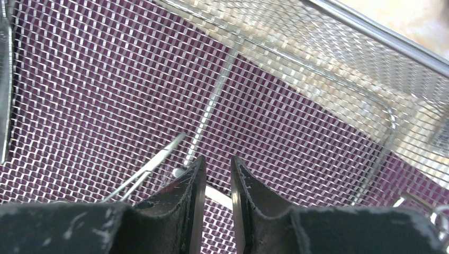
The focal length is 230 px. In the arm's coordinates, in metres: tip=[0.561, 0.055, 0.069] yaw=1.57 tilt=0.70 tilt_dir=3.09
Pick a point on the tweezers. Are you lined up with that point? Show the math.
Tweezers: pixel (145, 171)
Spot straight below the gripper: (217, 145)
Gap right in the picture ≈ -0.059 m
Gap up in the picture ≈ -0.023 m
Picture right, in the arm's axes = (cos(yaw), sin(yaw)) = (cos(1.57), sin(1.57)) = (0.001, 1.000)
Picture up, in the arm's axes = (-sin(yaw), cos(yaw)) = (-1.000, 0.001)
Move = gap right · picture right + gap up · picture up = -0.059 · (0.001, 1.000) + (-0.023) · (-1.000, 0.001) = (0.023, -0.059) m
Target = tip + move = (0.561, 0.055) + (0.023, -0.059) = (0.584, -0.004) m
Distance to move = √(0.023² + (-0.059)²) = 0.063 m
Lined up (within 0.02 m)? 0.063 ≥ 0.02, so no
